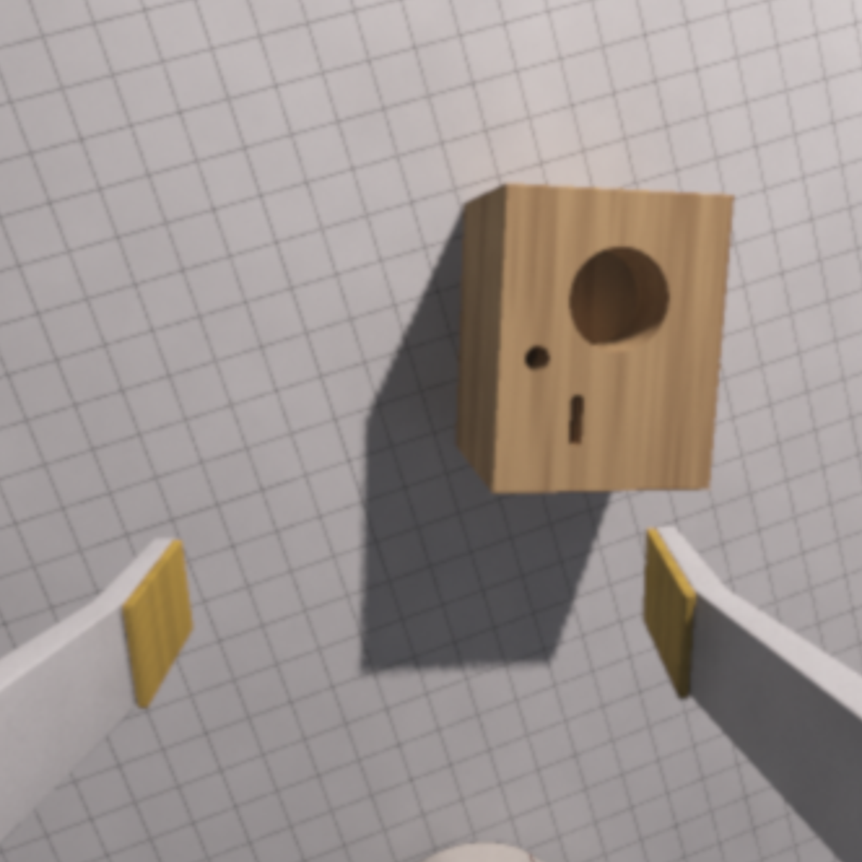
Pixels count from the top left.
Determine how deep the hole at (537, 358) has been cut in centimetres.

around 1.3 cm

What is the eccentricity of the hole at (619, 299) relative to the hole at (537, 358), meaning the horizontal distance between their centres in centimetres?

around 3.0 cm

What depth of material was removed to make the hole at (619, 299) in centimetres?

around 2.2 cm

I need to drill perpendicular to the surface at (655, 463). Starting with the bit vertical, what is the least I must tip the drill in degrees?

around 0°

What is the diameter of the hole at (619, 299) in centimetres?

around 3.2 cm

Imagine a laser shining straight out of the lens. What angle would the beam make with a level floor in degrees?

around 75°

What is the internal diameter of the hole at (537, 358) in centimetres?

around 0.8 cm

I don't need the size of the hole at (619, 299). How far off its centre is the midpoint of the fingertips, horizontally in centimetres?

around 9.1 cm

